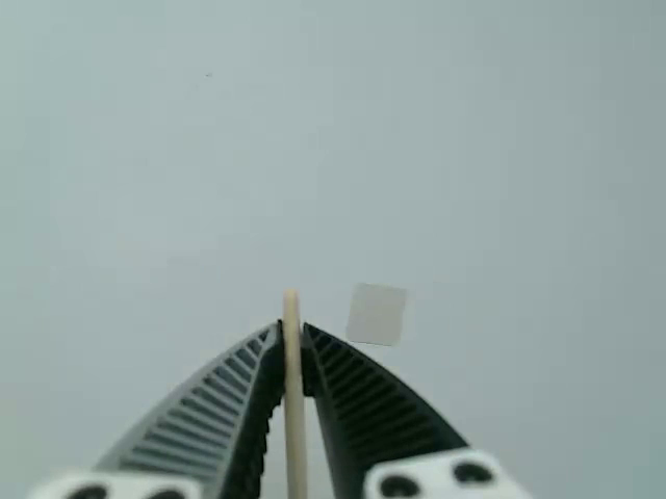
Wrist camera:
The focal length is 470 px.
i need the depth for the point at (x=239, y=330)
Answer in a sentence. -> The point at (x=239, y=330) has a depth from the camera of 16.8 inches.
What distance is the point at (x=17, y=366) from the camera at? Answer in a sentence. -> Relative to the camera, the point at (x=17, y=366) sits at a depth of 15.3 inches.
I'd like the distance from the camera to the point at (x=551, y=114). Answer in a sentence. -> The point at (x=551, y=114) is at a depth of 18.2 inches.
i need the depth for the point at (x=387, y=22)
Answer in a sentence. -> Along the camera's viewing axis, the point at (x=387, y=22) is 16.9 inches out.
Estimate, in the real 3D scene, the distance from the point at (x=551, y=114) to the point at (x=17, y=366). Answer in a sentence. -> In the real scene, the point at (x=551, y=114) and the point at (x=17, y=366) are separated by 20.9 inches, point to point.
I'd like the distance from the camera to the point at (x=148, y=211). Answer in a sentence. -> Seen from the camera, the point at (x=148, y=211) lies at a depth of 15.9 inches.
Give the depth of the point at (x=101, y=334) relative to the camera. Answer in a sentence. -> From where the picture was taken, the point at (x=101, y=334) is about 15.9 inches away.
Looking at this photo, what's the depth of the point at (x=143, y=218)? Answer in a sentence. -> In camera coordinates, the point at (x=143, y=218) has a depth of 15.9 inches.
